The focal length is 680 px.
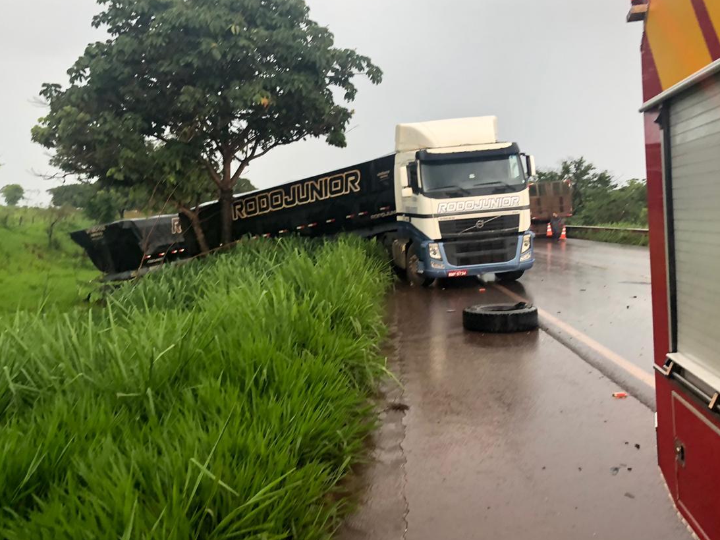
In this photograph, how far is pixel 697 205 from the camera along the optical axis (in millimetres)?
2403

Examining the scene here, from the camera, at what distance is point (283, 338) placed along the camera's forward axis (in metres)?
5.48

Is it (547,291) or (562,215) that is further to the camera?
(562,215)

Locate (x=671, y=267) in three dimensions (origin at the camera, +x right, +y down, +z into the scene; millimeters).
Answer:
(1197, -11, 2656)

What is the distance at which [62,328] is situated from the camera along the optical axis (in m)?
5.32

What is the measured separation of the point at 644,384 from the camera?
245 inches

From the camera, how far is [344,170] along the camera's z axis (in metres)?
19.2

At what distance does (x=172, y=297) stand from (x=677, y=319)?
7.66m

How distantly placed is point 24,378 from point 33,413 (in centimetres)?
97

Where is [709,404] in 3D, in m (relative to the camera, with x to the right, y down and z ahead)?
(1.14, 0.44, 2.26)

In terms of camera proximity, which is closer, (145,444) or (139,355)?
(145,444)

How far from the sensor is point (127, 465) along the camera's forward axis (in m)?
2.94

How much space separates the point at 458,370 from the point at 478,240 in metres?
7.16

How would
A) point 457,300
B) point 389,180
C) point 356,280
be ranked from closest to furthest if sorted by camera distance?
point 356,280 < point 457,300 < point 389,180

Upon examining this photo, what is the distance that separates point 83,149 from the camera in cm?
1877

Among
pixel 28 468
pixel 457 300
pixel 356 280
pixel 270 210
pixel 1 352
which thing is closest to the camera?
pixel 28 468

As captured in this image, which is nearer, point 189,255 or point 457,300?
point 457,300

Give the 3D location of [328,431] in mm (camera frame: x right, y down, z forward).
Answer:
(-198, 1009, 4279)

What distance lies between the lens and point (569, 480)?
4.12 metres

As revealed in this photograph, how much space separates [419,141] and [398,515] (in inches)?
485

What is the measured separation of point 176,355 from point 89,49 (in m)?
17.2

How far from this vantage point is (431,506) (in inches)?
152

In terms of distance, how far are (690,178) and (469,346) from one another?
5890 mm
